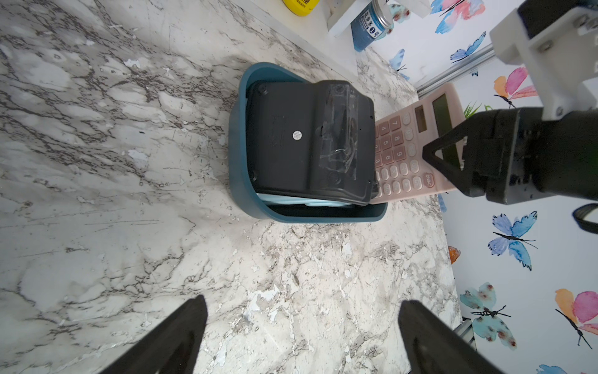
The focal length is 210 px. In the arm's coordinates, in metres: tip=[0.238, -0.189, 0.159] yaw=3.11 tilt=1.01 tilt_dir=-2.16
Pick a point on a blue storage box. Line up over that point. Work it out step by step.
Blue storage box: at (266, 72)
Going straight down, the gripper lands at: (203, 287)
Offset right in the picture ≈ 0.016 m
Offset up in the picture ≈ 0.204 m
Picture right, in the arm's axes = (cos(yaw), sin(yaw)) = (cos(3.11), sin(3.11)) = (-1.000, 0.032)
Picture up, in the arm's axes = (-sin(yaw), cos(yaw)) = (-0.032, -1.000)
Move = offset right × picture right + offset up × picture up = 0.016 × (-1.000, 0.032) + 0.204 × (-0.032, -1.000) = (-0.023, -0.203) m
Target = tip + move = (0.238, -0.189) + (-0.023, -0.203) = (0.215, -0.392) m
Length of the move = √((-0.023)² + (-0.203)²) = 0.204 m
Lined up to begin with (within 0.02 m)? 0.204 ≥ 0.02, so no
